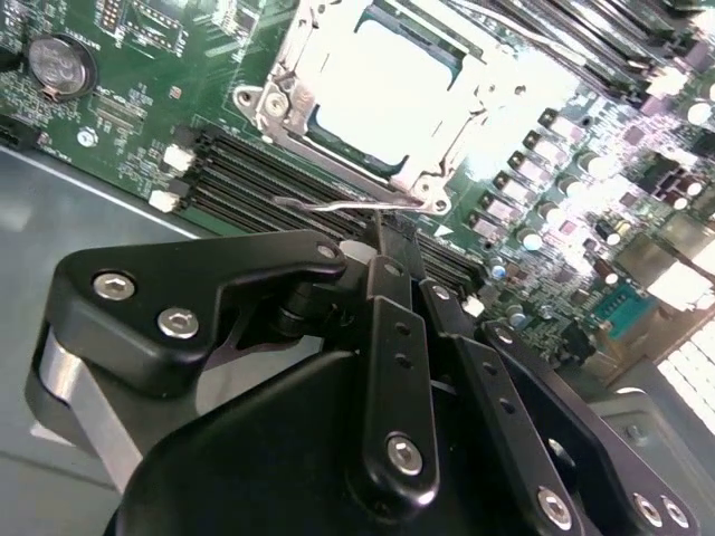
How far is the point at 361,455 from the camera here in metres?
0.063

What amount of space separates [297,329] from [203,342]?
4.0cm

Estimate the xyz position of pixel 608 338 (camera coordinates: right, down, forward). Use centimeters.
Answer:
(12.9, 3.8, 22.5)

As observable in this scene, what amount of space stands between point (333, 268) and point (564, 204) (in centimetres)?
13.4

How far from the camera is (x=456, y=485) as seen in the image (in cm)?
7.2

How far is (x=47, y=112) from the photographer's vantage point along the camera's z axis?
0.591ft

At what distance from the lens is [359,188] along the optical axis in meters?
0.196

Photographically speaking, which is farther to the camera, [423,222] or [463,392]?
[423,222]

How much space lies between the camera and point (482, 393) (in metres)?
0.087

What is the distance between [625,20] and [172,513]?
20.2cm

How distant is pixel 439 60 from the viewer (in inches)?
6.46

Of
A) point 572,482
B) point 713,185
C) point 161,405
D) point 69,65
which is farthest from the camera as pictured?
point 713,185

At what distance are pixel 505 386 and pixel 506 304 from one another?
142mm

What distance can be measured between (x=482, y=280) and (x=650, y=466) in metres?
0.095

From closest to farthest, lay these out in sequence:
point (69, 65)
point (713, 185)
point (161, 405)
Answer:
point (161, 405) < point (69, 65) < point (713, 185)

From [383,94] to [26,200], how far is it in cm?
14.4

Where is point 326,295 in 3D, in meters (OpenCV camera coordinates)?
(-0.007, 0.008, 0.110)

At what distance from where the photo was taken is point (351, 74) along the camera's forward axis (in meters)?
0.165

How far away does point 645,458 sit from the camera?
16.8cm

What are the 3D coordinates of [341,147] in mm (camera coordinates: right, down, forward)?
(-6, -48, 184)

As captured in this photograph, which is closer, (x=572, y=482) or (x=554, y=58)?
(x=572, y=482)

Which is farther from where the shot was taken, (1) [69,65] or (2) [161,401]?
(1) [69,65]

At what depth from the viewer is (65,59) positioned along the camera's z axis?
0.164 m
